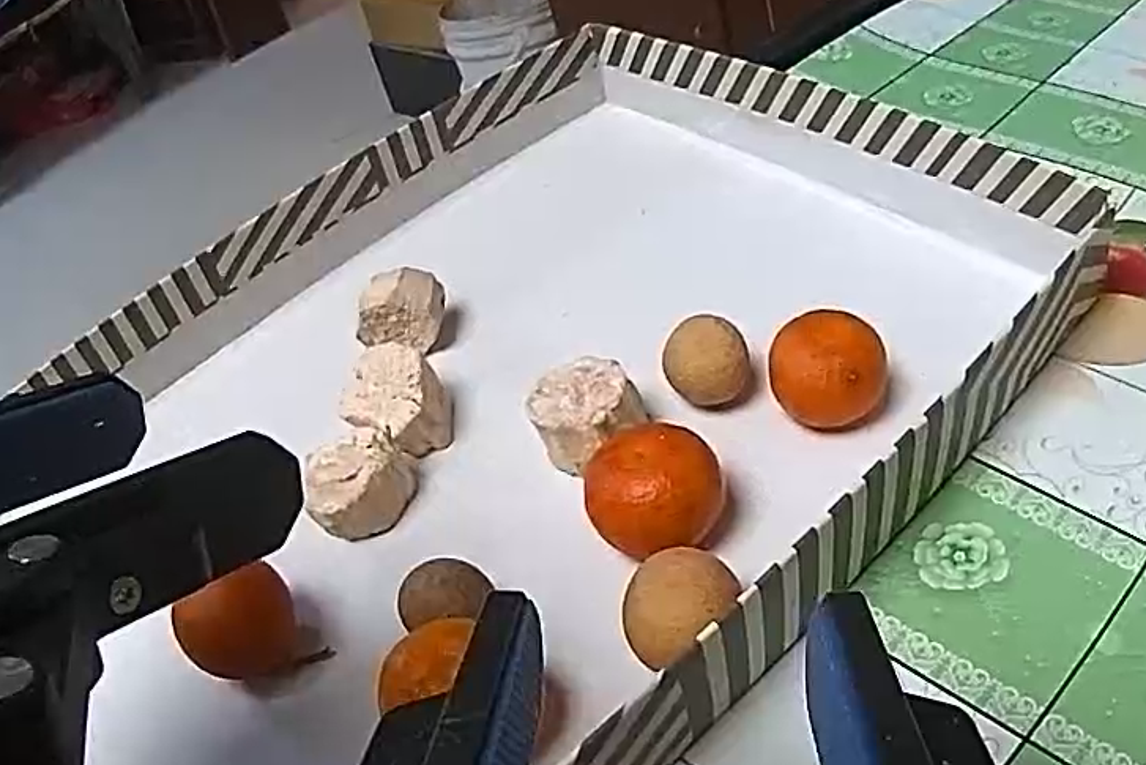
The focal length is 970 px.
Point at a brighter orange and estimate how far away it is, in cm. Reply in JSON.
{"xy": [653, 492], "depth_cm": 21.9}
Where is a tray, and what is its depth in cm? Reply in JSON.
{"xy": [610, 186], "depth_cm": 35.7}
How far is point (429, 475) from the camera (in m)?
0.266
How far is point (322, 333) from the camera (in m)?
0.320
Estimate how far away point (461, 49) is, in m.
1.909
